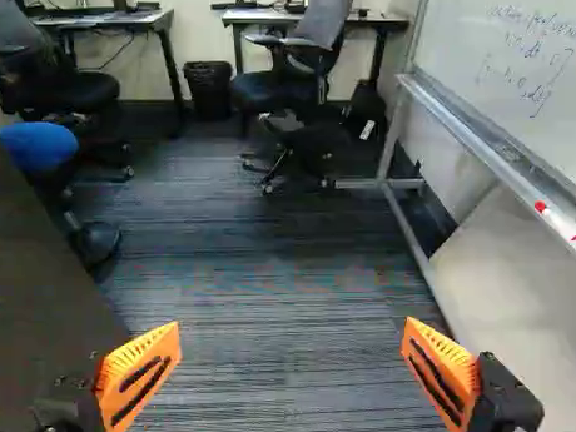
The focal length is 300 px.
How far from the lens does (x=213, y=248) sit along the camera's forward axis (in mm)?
1471

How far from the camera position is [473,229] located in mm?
1137

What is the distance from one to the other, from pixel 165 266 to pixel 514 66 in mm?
1421

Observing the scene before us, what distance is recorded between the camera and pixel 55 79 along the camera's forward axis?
5.776 ft

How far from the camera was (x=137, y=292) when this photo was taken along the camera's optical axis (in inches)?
49.18

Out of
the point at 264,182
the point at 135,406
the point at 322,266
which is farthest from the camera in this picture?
the point at 264,182

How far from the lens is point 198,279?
1.311m

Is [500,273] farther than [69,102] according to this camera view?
No

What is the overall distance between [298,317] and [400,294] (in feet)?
1.505

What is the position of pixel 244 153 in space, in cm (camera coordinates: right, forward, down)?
(-31.6, 224.8, -44.5)

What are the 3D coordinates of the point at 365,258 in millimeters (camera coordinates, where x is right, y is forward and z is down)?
(372, 1431, 208)

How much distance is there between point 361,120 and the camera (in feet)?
8.249

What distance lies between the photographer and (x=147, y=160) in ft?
7.008

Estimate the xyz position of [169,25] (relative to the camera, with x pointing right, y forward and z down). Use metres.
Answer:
(-0.907, 2.483, -1.439)

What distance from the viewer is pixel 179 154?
87.32 inches

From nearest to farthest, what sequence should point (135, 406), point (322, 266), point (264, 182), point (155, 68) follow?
1. point (135, 406)
2. point (322, 266)
3. point (264, 182)
4. point (155, 68)

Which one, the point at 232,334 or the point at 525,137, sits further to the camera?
the point at 232,334

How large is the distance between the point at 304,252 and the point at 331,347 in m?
0.509

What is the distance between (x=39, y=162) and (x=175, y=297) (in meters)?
0.670

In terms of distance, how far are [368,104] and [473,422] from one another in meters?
2.612

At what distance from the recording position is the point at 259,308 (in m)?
1.195

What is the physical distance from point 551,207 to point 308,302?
84.2cm

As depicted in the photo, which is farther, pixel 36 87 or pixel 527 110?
pixel 36 87
